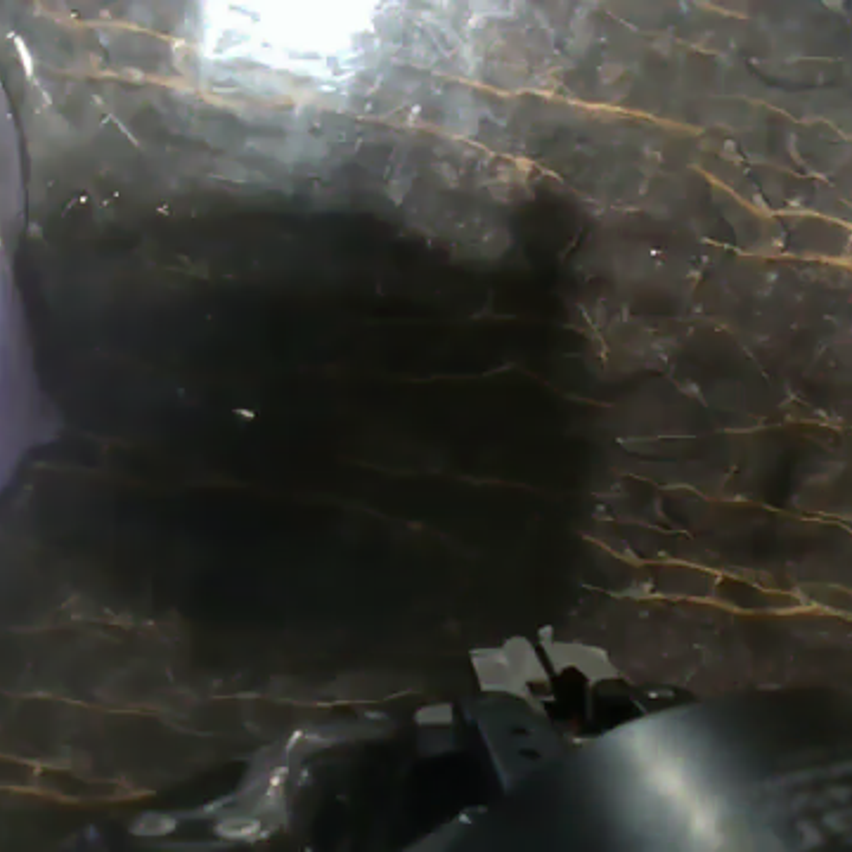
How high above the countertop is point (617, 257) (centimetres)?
0.0 cm
